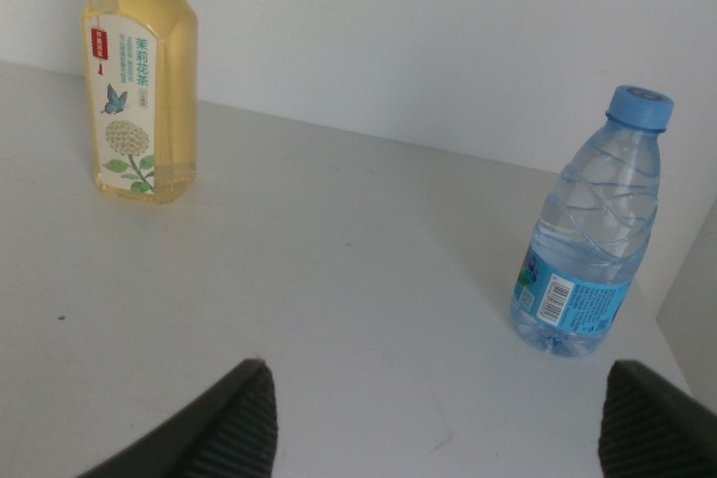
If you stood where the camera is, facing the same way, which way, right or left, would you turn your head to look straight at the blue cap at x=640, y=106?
right
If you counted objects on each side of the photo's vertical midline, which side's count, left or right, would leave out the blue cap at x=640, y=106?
left
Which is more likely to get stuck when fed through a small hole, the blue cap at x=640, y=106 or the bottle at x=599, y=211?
the bottle
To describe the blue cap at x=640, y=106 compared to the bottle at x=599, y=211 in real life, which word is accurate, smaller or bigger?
smaller
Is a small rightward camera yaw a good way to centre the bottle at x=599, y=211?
yes
